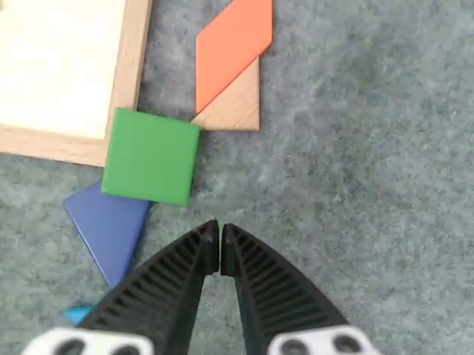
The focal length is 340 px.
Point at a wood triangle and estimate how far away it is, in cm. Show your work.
Position in the image: (235, 110)
Opposite edges: (224, 89), (259, 125)
Span in pixels = √((259 − 224)² + (125 − 89)²) = 50 px
Actual span ≈ 2.4 cm
Distance = focal length × actual span / span in pixels = 340 × 2.4 / 50 = 16.3 cm
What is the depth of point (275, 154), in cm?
16.6
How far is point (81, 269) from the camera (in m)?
0.156
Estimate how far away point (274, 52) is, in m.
0.164
